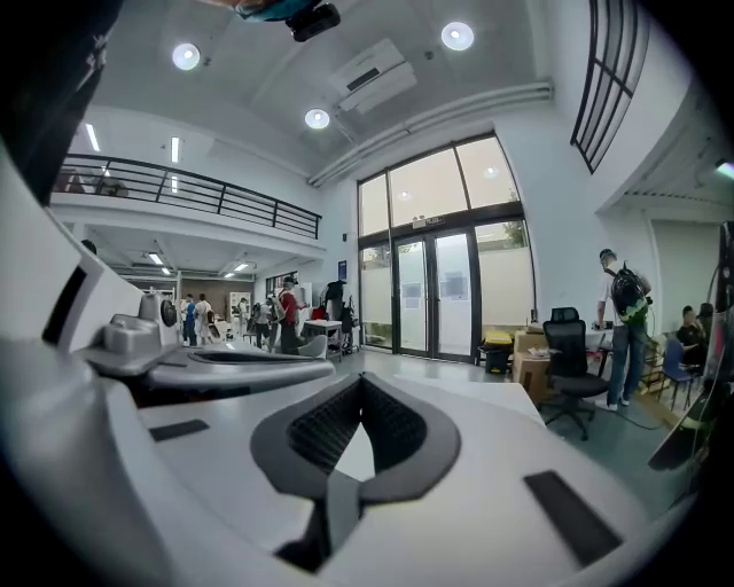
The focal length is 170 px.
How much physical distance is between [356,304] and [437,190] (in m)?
3.088

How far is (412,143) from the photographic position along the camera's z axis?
10.111 ft

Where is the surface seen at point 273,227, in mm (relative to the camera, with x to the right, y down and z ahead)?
(-2002, -1345, 3447)

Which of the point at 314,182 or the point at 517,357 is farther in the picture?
the point at 314,182

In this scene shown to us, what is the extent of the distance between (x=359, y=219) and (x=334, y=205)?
86.3cm

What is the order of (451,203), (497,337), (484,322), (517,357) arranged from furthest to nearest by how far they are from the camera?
(451,203) → (484,322) → (497,337) → (517,357)

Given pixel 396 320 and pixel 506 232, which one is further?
pixel 396 320

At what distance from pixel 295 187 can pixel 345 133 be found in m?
1.878

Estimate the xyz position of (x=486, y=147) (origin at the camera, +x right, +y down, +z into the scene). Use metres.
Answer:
(2.447, -2.836, 2.458)

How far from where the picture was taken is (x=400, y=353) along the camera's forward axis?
351.1cm

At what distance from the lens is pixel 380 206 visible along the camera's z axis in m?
4.010

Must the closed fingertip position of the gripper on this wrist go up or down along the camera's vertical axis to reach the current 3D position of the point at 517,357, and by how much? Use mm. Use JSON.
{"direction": "down", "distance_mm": 816}

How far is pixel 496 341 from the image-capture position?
218.3cm

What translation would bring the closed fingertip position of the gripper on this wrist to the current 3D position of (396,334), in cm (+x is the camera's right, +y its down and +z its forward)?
(67.2, 90.9, 345.4)

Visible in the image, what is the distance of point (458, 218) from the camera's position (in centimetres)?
284.4

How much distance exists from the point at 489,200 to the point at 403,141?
226.6 cm

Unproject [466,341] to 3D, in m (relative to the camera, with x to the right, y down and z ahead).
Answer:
(1.806, 0.934, 2.764)

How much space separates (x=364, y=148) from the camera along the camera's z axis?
3.370 metres

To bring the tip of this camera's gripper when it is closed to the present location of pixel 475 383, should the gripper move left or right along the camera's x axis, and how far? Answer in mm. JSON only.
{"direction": "right", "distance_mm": 584}

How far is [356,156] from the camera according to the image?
141.88 inches

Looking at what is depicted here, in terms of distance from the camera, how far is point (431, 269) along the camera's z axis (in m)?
3.203

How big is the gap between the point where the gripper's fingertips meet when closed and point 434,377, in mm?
2809

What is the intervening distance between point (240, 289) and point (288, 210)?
4246 mm

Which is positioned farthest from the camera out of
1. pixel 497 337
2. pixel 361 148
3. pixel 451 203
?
pixel 361 148

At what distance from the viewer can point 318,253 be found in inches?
178.90

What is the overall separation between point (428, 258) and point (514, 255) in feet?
5.065

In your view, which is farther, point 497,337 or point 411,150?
point 411,150
